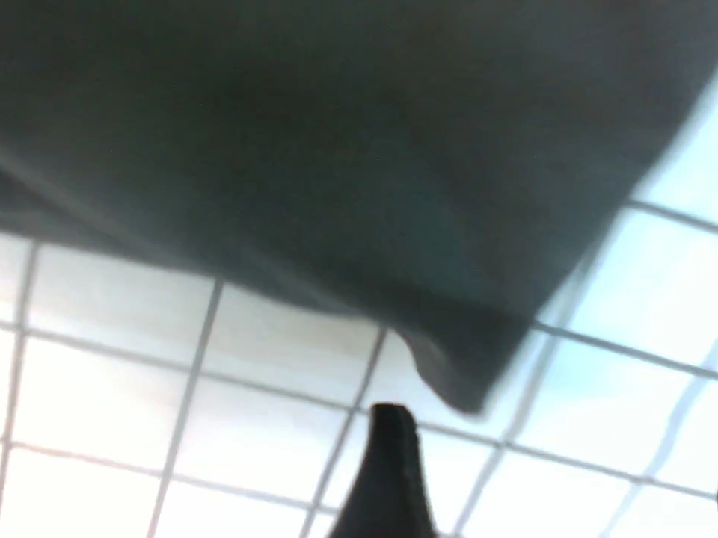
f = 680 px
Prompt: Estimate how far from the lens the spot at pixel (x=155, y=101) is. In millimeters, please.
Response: 157 millimeters

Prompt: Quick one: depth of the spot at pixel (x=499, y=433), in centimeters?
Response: 21.0 centimeters

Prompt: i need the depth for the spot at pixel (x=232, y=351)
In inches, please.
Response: 7.5 inches

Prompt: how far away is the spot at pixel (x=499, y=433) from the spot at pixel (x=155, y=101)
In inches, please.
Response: 5.4 inches

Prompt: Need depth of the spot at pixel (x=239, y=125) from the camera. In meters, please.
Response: 0.161 meters

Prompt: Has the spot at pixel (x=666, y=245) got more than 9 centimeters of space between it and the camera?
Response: yes

